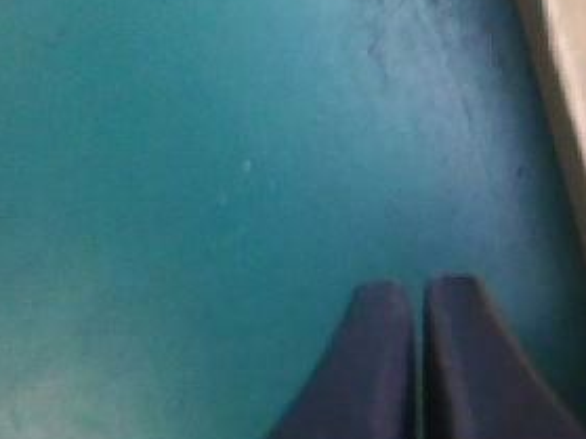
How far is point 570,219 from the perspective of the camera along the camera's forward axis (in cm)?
33.1

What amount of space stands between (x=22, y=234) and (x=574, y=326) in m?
0.183

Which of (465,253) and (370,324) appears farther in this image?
(465,253)

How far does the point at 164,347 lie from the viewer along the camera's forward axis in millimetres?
353

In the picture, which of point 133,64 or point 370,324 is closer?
point 370,324

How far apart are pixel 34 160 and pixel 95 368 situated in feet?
0.234

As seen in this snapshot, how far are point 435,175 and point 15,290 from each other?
14.3cm

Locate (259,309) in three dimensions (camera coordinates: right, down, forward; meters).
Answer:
(-0.010, 0.029, 0.348)

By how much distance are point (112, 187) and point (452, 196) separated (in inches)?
4.45

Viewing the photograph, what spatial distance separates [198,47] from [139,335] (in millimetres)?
96

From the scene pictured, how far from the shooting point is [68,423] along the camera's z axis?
0.358 meters

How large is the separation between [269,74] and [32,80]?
0.080m

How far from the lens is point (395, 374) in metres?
0.096

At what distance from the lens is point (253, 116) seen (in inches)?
13.72

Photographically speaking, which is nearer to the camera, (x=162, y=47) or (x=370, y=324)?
(x=370, y=324)

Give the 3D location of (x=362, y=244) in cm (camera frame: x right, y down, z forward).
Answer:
(2.3, 0.8, 34.3)

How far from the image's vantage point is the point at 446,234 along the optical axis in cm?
33.8

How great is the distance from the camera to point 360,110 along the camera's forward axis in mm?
343

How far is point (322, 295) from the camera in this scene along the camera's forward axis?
1.131 ft

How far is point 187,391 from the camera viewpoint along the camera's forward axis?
35.2 cm

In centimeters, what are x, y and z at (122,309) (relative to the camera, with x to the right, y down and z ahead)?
(-5.5, 2.9, 35.5)
